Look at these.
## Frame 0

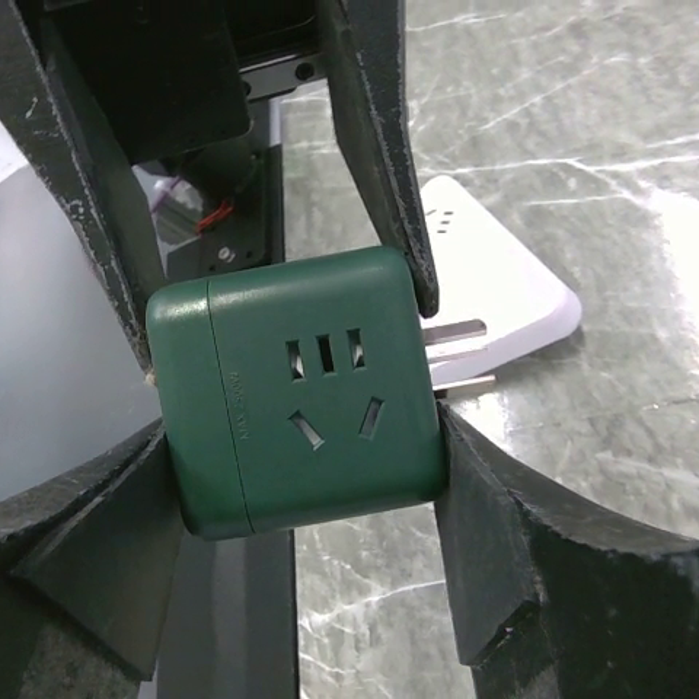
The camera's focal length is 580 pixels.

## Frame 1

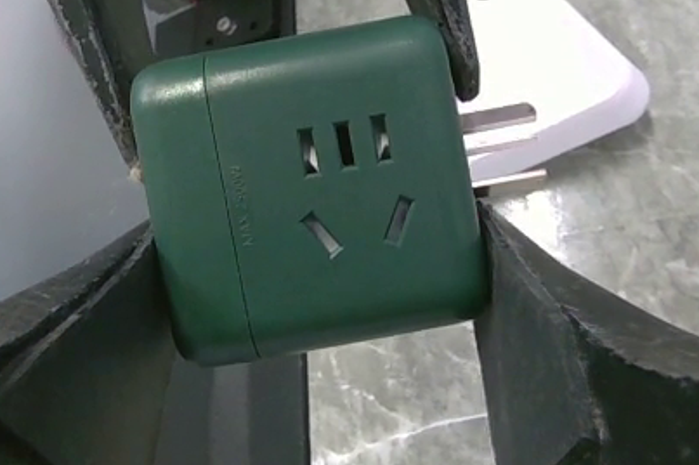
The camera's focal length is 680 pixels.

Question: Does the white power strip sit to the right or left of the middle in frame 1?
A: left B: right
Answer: B

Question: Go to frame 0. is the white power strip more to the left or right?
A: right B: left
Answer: A

